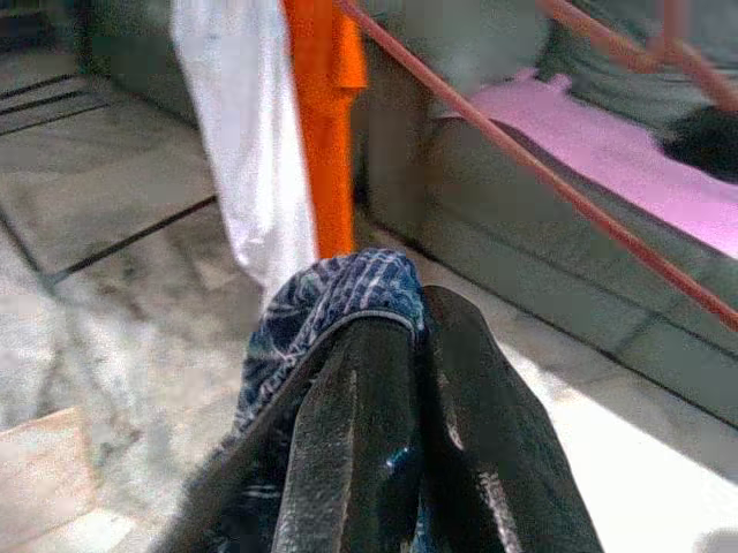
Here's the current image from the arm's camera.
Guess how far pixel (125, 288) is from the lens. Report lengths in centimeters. Maybe 94.5 centimetres.
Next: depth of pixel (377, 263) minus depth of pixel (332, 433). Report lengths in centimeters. Depth difference is 2.8 centimetres.
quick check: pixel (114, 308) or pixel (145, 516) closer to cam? Closer: pixel (145, 516)
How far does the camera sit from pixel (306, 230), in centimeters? I'd estimate 63.7 centimetres.
